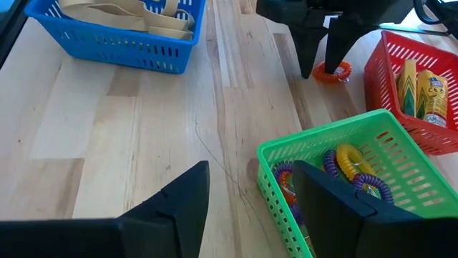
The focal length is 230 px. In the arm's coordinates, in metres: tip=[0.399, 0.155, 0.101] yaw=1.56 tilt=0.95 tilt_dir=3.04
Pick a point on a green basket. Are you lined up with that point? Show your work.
Green basket: pixel (373, 131)
Where the gripper would land if lowered vertically: (229, 220)
Gap right in the picture ≈ 0.145 m
Gap up in the picture ≈ 0.085 m
Picture right, in the arm's axes = (cos(yaw), sin(yaw)) = (cos(1.56), sin(1.56)) = (0.011, 1.000)
Picture up, in the arm's axes = (-sin(yaw), cos(yaw)) = (-1.000, 0.011)
Move = gap right · picture right + gap up · picture up = 0.145 · (0.011, 1.000) + 0.085 · (-1.000, 0.011) = (-0.083, 0.146) m
Target = tip + move = (0.399, 0.155) + (-0.083, 0.146) = (0.316, 0.301) m
Distance to move = √((-0.083)² + 0.146²) = 0.168 m
Lined up (within 0.02 m)? 0.168 ≥ 0.02, so no
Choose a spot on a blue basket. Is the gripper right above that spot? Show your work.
Blue basket: pixel (93, 42)
Where the gripper would land if lowered vertically: (229, 220)
Gap right in the picture ≈ -0.146 m
Gap up in the picture ≈ 0.153 m
Picture right, in the arm's axes = (cos(yaw), sin(yaw)) = (cos(1.56), sin(1.56)) = (0.011, 1.000)
Picture up, in the arm's axes = (-sin(yaw), cos(yaw)) = (-1.000, 0.011)
Move = gap right · picture right + gap up · picture up = -0.146 · (0.011, 1.000) + 0.153 · (-1.000, 0.011) = (-0.155, -0.144) m
Target = tip + move = (0.399, 0.155) + (-0.155, -0.144) = (0.244, 0.011) m
Distance to move = √((-0.155)² + (-0.144)²) = 0.212 m
Lined up (within 0.02 m)? 0.212 ≥ 0.02, so no
